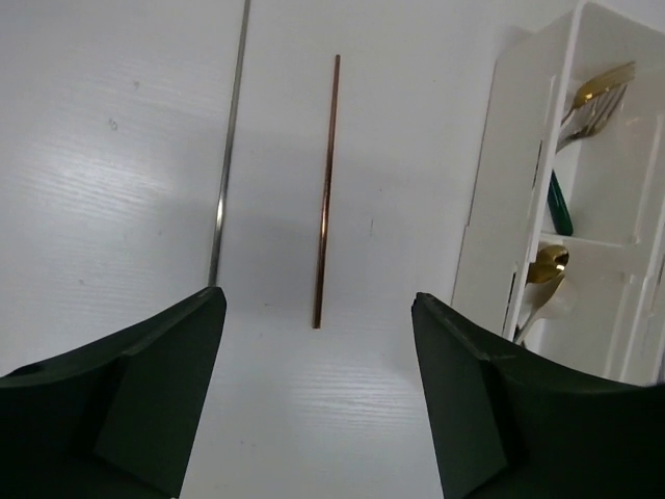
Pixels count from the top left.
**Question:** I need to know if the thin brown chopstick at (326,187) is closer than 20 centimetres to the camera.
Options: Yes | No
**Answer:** No

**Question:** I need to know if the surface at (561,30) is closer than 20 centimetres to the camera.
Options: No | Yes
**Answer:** No

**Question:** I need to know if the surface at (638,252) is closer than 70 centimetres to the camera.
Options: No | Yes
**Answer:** Yes

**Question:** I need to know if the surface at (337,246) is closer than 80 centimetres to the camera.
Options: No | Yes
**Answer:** Yes

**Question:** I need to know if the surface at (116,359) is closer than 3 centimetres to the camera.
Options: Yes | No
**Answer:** No

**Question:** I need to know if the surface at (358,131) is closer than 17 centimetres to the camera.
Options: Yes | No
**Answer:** No

